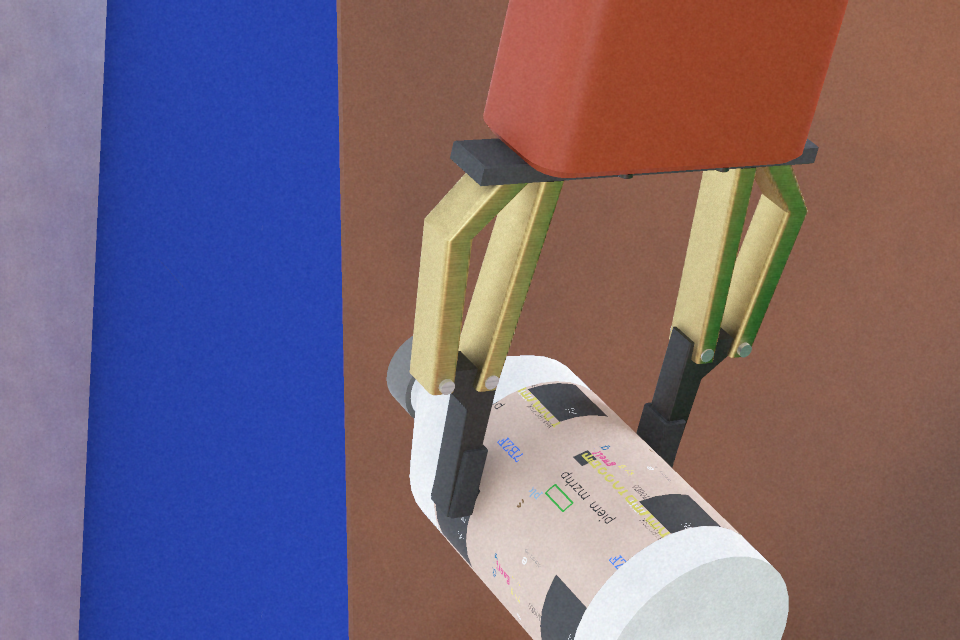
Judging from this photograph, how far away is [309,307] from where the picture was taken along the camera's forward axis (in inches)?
69.66

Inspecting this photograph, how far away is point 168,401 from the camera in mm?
1736

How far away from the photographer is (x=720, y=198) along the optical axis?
2.181 ft

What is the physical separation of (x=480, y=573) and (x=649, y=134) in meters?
0.153

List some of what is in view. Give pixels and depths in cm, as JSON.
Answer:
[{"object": "bottle", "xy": [589, 519], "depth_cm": 64.5}]

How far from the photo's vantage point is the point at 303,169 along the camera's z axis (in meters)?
1.835

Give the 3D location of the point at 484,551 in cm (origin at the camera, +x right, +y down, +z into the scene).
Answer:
(0.1, 6.9, 67.2)

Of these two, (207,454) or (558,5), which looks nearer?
(558,5)

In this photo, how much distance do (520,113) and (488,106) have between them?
0.054 ft

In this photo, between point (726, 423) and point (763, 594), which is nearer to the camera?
point (763, 594)

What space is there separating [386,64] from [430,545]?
0.226 meters

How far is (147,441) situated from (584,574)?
1.120m

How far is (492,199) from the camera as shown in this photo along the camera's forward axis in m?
0.613

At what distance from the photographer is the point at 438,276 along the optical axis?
0.621 m

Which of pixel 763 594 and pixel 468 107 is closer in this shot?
pixel 763 594

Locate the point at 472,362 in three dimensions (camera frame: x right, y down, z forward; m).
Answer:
(-0.002, 0.012, 0.649)

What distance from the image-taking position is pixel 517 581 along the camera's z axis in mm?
658

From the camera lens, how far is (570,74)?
0.592 metres
